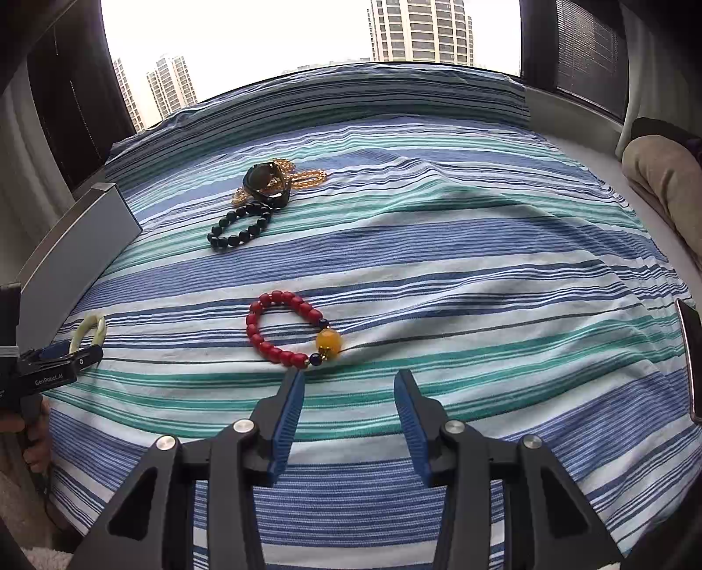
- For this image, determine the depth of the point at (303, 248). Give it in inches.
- Approximately 9.5in.
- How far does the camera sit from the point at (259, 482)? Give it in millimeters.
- Approximately 64mm.
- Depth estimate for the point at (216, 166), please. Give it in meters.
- Approximately 0.443m.
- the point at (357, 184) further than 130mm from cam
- Yes.
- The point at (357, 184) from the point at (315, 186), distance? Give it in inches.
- Approximately 2.1in.
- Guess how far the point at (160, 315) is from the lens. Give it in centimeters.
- Approximately 21.6cm.
